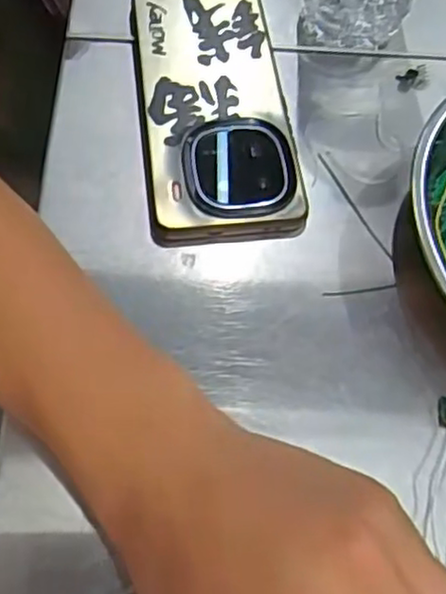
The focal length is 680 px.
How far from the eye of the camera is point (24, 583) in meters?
0.586

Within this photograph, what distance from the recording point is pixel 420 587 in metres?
0.232

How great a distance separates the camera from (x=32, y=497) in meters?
0.679

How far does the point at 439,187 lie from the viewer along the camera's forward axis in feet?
1.148

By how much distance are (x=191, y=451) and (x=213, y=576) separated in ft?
0.141

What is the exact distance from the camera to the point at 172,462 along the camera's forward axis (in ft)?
0.834

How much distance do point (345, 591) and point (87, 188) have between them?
46.3 centimetres

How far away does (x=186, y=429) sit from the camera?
26.0cm

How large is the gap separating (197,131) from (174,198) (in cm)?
4.0

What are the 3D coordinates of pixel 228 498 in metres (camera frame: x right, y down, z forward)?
(0.001, 0.064, 0.245)

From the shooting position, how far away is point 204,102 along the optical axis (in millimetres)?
354

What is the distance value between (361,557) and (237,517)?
0.137 ft

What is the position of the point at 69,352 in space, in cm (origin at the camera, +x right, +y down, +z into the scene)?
(-5.9, 1.9, 26.5)

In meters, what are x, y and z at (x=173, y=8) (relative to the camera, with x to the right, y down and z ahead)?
(-0.029, -0.170, 0.373)

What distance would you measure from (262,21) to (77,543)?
440mm

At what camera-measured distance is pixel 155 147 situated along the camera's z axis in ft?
1.127

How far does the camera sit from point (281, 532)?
0.230 meters
